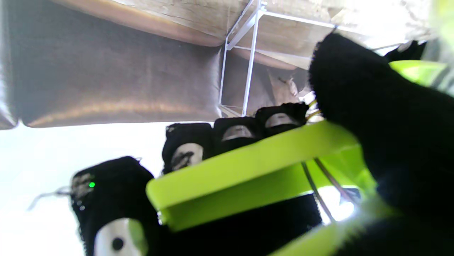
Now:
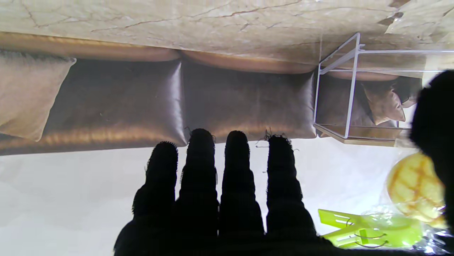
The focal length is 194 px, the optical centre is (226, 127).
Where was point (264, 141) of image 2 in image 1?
[156, 123]
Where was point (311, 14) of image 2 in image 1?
out of view
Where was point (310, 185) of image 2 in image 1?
hidden
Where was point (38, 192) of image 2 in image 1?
out of view
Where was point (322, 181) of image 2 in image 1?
hidden
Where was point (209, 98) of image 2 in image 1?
[65, 57]
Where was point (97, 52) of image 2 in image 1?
out of view
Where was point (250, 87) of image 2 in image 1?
[139, 51]
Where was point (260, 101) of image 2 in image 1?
[153, 72]
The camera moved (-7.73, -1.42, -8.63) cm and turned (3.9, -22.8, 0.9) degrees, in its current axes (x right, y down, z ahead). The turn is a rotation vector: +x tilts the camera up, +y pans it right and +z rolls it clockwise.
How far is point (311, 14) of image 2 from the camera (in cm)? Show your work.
Match in image 1: out of view, so can't triangulate
Depth by eye ≈ 25.2 cm
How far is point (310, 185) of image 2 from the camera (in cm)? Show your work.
Match in image 1: hidden, so can't triangulate
Depth by eye ≈ 63.1 cm
